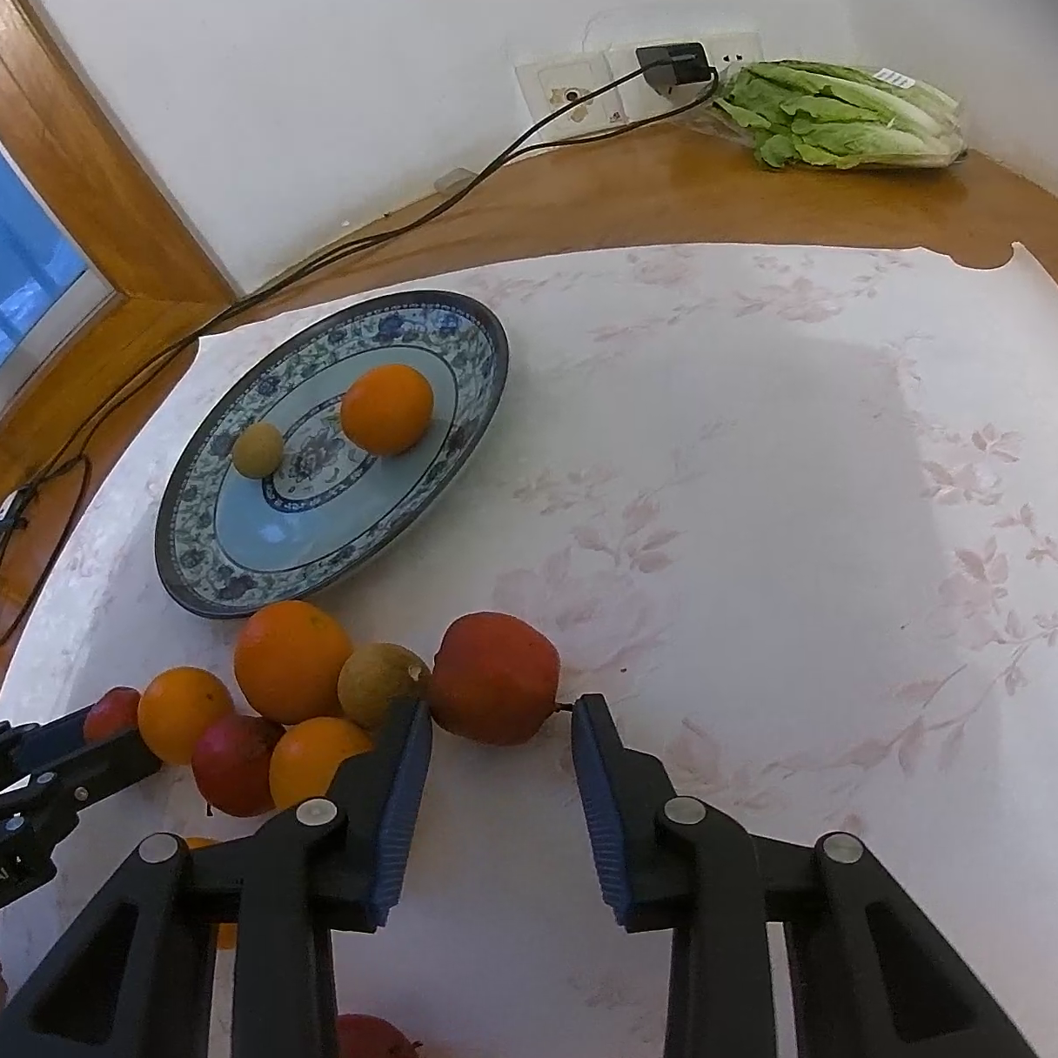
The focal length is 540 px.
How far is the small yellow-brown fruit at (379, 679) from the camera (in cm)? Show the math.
True span ≈ 2.4 cm
Endpoints: (341, 707), (415, 654)
Apparent span = √((415 - 341)² + (707 - 654)²) = 91 px
Distance = focal length · true span / apparent span = 540 · 2.4 / 91 = 14.2 cm
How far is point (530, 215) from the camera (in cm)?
31.2
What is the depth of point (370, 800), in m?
0.083
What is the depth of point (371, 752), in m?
0.096
